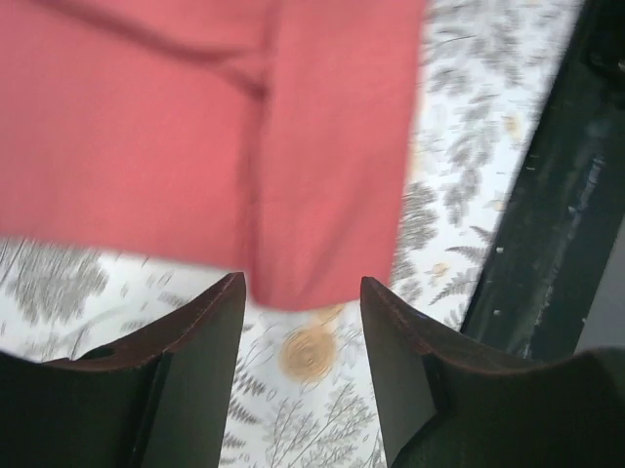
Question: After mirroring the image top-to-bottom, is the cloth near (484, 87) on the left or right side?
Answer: right

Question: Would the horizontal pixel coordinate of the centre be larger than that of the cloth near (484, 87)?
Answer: no

